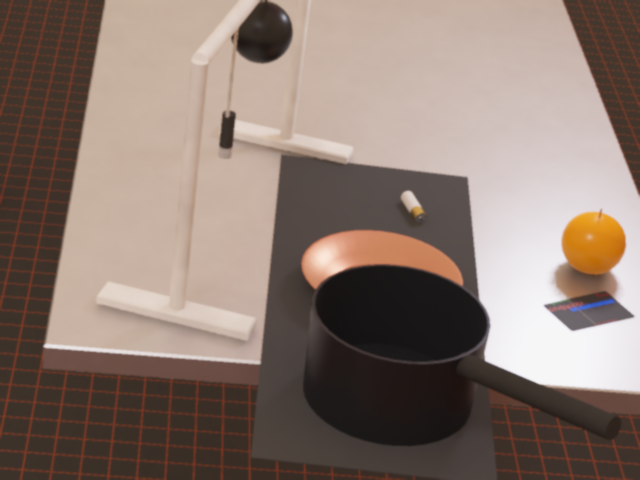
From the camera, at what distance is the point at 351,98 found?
7.393 feet

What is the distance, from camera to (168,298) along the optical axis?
5.821ft

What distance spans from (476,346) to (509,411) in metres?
1.230

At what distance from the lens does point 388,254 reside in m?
1.904

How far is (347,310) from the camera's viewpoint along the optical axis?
1727 millimetres

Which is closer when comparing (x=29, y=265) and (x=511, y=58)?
(x=511, y=58)

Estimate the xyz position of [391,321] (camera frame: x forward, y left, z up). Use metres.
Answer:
(1.749, -0.071, -0.081)

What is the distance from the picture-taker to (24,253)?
3052 millimetres

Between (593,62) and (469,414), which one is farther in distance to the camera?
(593,62)

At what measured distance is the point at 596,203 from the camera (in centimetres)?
208.7

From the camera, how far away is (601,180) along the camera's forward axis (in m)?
2.140

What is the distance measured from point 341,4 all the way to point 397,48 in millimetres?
153

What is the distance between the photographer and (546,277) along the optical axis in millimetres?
1924

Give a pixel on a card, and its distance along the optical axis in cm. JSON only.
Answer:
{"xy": [588, 311], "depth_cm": 187.2}

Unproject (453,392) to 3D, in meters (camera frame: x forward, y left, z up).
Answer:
(1.614, -0.123, -0.140)

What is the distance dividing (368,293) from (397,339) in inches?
2.49

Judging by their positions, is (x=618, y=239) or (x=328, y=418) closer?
(x=328, y=418)

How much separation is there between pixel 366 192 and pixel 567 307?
0.297 meters
